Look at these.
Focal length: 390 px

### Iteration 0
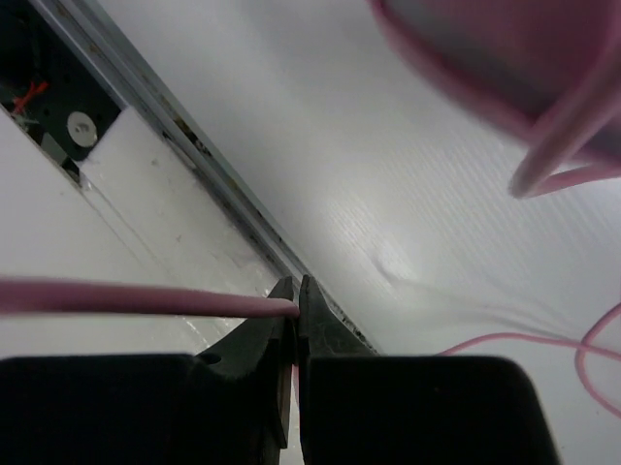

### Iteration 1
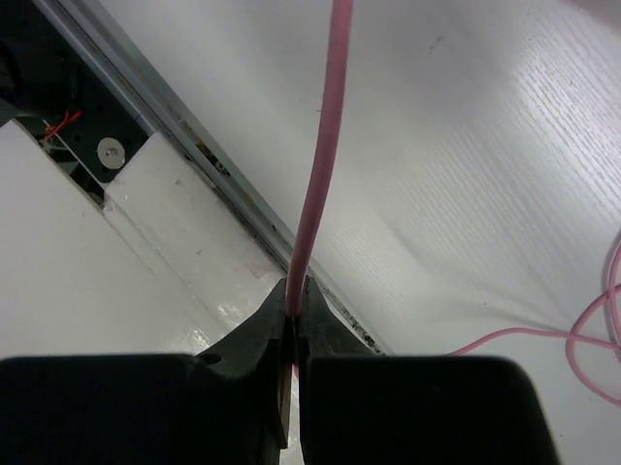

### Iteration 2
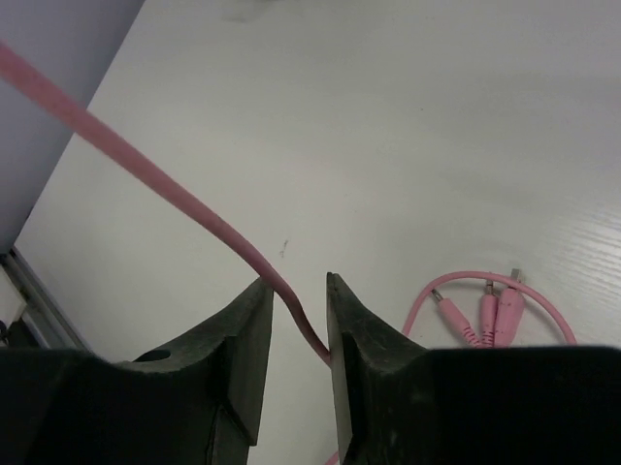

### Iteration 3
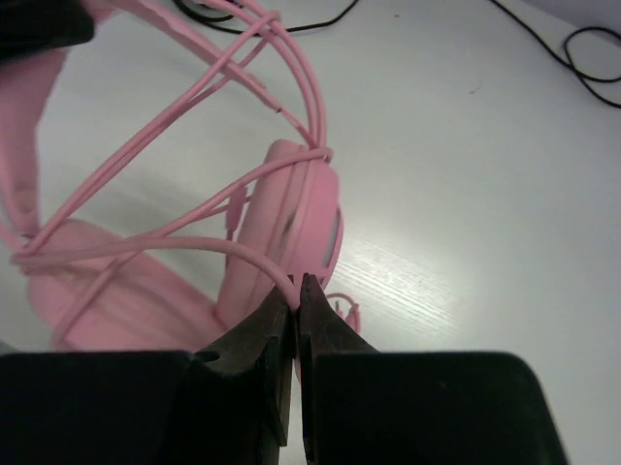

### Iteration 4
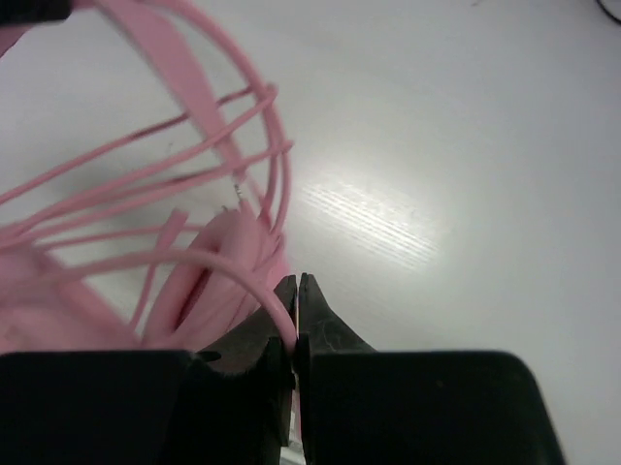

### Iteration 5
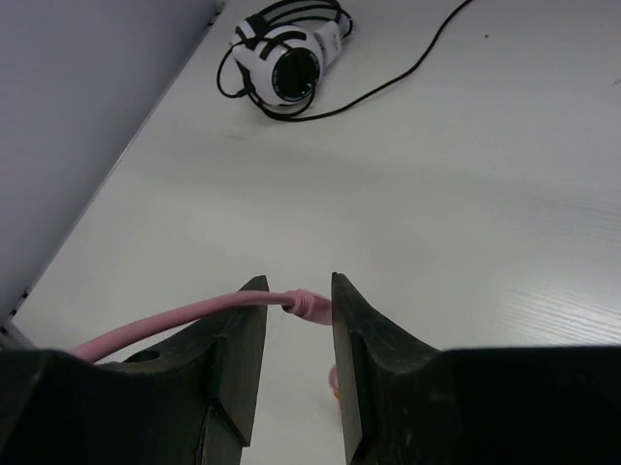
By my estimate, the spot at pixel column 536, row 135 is 357mm from the camera.
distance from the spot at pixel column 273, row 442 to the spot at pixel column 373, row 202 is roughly 245mm
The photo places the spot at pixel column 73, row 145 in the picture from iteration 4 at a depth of 351mm.
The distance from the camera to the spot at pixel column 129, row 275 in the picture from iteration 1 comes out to 409mm.
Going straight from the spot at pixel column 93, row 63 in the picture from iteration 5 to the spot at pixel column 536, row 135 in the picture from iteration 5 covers 672mm.
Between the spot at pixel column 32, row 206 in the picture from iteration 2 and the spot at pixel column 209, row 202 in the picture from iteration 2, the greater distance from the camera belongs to the spot at pixel column 32, row 206 in the picture from iteration 2.
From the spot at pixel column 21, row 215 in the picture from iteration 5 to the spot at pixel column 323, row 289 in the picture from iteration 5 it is 536mm.
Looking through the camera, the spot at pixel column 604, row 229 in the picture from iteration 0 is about 247mm away.
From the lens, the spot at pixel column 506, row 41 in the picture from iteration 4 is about 442mm away.
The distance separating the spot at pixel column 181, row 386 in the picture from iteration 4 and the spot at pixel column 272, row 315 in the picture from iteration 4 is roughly 69mm.
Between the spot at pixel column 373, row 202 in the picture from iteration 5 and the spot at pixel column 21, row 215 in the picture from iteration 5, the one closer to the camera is the spot at pixel column 373, row 202 in the picture from iteration 5.
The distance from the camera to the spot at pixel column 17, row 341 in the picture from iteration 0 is 492mm.
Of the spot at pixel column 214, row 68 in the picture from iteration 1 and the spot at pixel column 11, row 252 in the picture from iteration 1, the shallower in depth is the spot at pixel column 214, row 68 in the picture from iteration 1.
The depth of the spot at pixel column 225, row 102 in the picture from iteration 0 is 293mm.
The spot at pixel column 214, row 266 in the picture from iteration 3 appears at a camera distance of 391mm.
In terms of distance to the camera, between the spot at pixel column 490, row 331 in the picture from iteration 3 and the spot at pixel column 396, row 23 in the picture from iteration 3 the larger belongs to the spot at pixel column 396, row 23 in the picture from iteration 3.
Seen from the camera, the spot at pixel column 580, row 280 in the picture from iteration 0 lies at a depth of 262mm.
